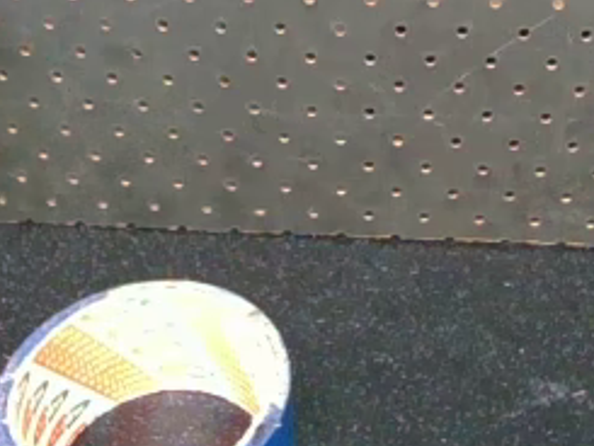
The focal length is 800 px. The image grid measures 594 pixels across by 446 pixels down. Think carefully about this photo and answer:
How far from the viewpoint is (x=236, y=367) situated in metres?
0.296

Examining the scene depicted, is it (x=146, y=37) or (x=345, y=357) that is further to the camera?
(x=146, y=37)

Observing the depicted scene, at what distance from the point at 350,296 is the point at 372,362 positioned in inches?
1.54

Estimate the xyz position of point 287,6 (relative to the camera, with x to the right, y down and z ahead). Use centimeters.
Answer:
(-0.4, -9.1, 32.7)

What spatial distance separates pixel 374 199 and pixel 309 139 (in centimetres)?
4.2

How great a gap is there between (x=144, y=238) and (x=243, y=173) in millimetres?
61

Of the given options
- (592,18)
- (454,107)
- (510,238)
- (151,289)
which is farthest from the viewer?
(510,238)

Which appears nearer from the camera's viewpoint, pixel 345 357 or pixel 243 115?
pixel 345 357

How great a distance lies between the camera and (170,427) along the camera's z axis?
0.299 meters

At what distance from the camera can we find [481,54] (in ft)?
1.062

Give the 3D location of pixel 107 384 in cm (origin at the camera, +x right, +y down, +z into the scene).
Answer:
(-6.8, 5.8, 29.9)

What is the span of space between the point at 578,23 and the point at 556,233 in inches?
4.00

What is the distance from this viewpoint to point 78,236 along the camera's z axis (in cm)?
39.8

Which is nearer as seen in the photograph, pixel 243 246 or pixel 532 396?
pixel 532 396

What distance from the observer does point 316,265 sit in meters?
0.369

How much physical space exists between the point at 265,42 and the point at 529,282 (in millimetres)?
156

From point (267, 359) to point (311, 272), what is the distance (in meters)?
0.104

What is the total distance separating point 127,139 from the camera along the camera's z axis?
374mm

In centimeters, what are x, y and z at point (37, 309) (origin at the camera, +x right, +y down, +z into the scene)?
(-11.1, 3.6, 35.6)

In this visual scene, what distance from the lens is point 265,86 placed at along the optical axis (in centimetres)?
34.8

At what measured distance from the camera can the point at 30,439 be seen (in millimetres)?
254

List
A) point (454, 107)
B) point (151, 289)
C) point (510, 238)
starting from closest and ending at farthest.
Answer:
point (151, 289) < point (454, 107) < point (510, 238)

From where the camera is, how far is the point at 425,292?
0.348 metres
